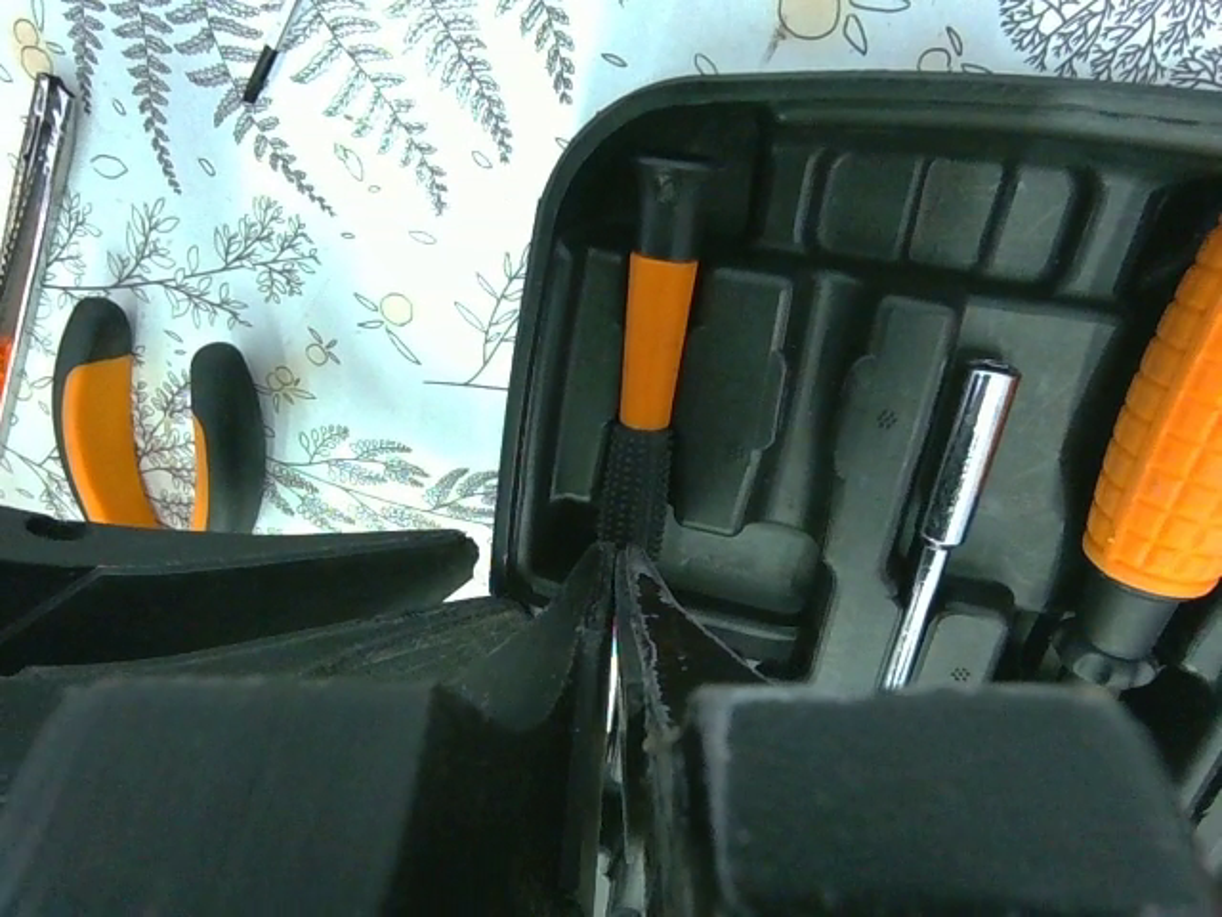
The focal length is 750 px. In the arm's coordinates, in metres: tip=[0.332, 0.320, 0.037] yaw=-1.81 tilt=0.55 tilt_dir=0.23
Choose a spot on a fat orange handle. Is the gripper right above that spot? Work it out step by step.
Fat orange handle: at (1156, 511)
Going straight down, the gripper lands at: (653, 494)
Error right in the image ≈ 0.090 m
Error up in the image ≈ 0.022 m (as if seen from straight overhead; perspective puts the point's pixel below the landing spot)
Image right, in the arm's axes = (cos(yaw), sin(yaw)) = (cos(-1.81), sin(-1.81)) = (-0.237, -0.972)
Image up, in the arm's axes = (-sin(yaw), cos(yaw)) = (0.972, -0.237)
Move = error right * image right + error up * image up = 0.090 * (-0.237, -0.972) + 0.022 * (0.972, -0.237) = (0.000, -0.093) m
Target = tip + move = (0.332, 0.320) + (0.000, -0.093) = (0.332, 0.227) m
Length of the move = sqrt(0.000^2 + (-0.093)^2) = 0.093 m
Lined up (within 0.02 m)? 0.093 >= 0.02, so no
